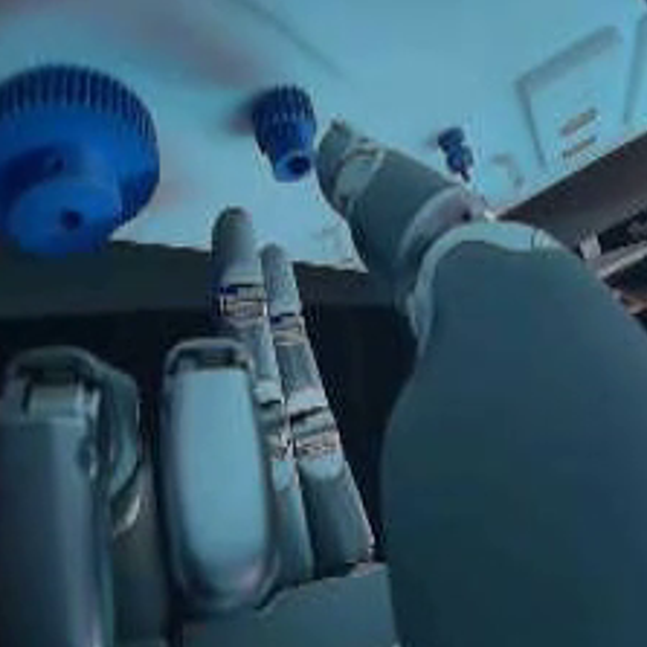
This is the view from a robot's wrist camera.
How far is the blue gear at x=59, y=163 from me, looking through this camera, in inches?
3.6 in
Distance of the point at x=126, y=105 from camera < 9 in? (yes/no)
yes
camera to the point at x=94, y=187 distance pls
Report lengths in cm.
9.8 cm
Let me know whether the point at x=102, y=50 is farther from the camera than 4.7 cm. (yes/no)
yes
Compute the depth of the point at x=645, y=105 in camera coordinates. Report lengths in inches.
7.1 in
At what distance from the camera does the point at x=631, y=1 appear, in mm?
107 mm
